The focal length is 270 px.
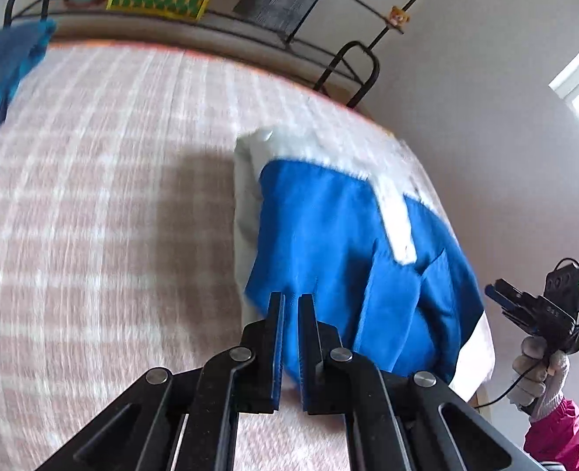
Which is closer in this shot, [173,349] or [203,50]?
[173,349]

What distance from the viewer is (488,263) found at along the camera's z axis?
87.8cm

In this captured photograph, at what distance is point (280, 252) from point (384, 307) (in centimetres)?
10.3

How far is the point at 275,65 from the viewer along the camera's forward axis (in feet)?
3.92

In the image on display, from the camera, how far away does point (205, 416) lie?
0.05 m

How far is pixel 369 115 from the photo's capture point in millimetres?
1433

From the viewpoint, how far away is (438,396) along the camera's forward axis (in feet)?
0.18

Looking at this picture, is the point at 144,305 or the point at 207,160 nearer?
the point at 144,305

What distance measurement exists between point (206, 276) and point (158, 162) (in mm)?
131

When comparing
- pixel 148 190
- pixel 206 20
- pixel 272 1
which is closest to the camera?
pixel 148 190

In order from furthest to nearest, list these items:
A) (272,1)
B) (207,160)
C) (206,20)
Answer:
(206,20) → (272,1) → (207,160)

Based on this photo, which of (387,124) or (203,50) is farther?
(387,124)

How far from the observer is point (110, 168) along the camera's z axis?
221mm

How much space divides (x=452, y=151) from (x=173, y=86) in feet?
3.77

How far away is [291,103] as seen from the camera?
0.44 m

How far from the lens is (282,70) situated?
3.956ft

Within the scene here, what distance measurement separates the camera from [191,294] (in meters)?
0.21

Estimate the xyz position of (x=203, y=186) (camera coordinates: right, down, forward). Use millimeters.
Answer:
(-89, -51, 268)

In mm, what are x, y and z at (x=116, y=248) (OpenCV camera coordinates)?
(-145, 11, 194)

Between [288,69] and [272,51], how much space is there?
0.478 feet

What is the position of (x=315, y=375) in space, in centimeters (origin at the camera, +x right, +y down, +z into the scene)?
(0.8, 4.2, 7.3)

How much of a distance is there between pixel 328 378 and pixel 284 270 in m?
0.11

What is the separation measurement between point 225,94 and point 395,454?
16.95 inches
